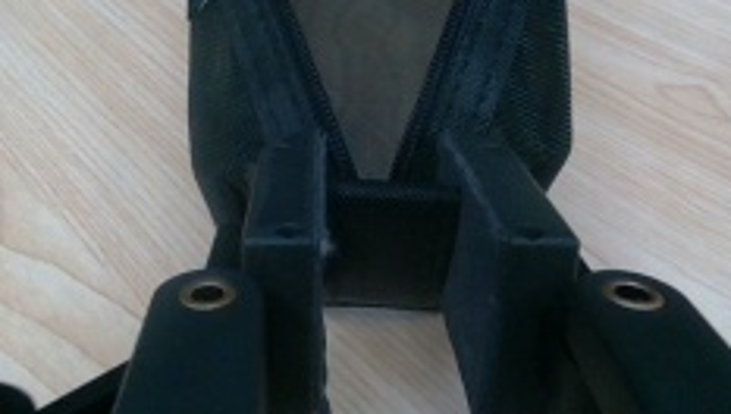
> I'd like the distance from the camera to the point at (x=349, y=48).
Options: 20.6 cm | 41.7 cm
20.6 cm
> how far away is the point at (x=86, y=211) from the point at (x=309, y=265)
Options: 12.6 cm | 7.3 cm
12.6 cm
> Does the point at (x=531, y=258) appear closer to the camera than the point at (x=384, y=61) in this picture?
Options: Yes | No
Yes
